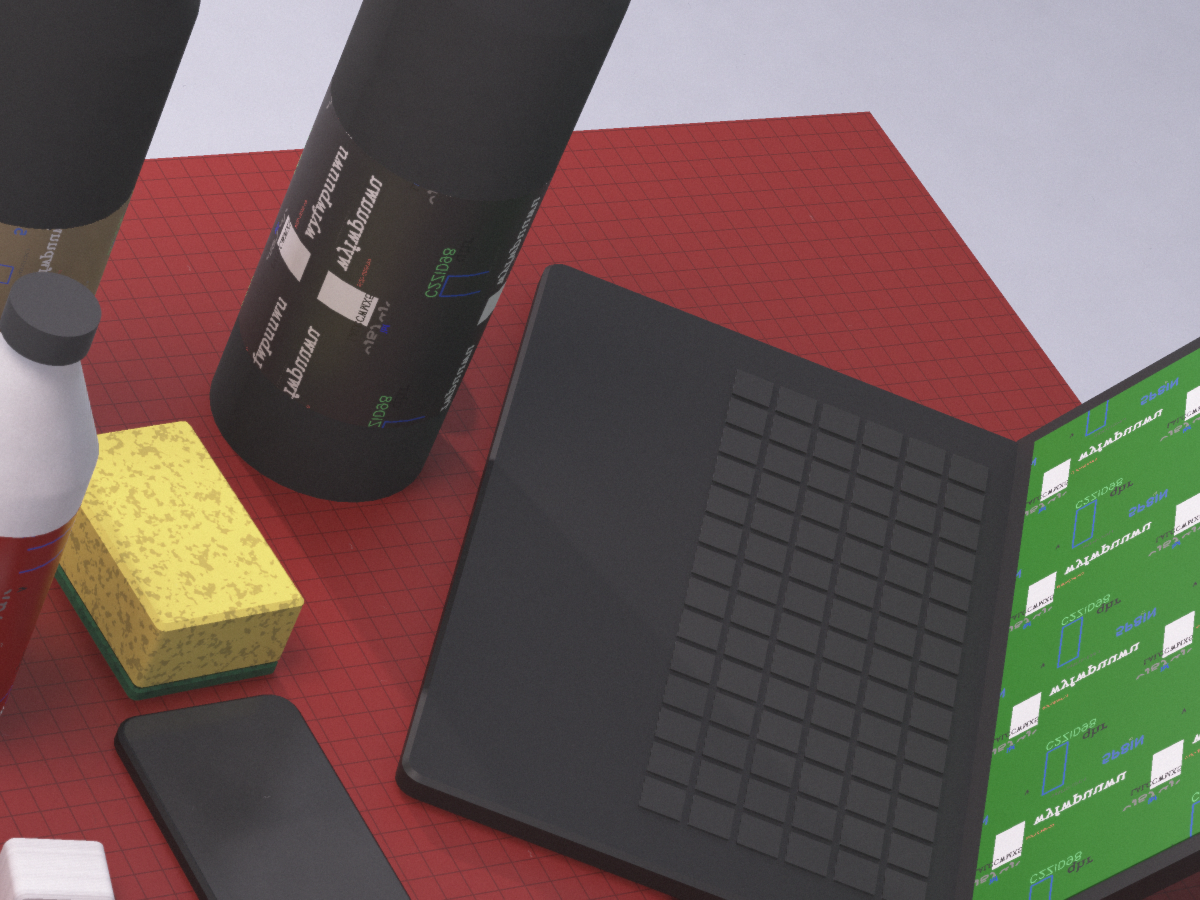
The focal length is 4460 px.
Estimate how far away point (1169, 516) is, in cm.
171.4
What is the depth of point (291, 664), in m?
1.617
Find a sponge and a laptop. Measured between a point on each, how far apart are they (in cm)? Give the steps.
Sponge: pixel (173, 568), depth ~ 157.4 cm
Laptop: pixel (818, 625), depth ~ 171.5 cm
Gap across the image ~ 23.6 cm
Depth gap = 171.5 - 157.4 = 14.1 cm
Distance = sqrt(gap across the image**2 + depth gap**2) = sqrt(23.6**2 + 14.1**2) = 27.5 cm
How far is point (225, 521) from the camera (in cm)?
160.1
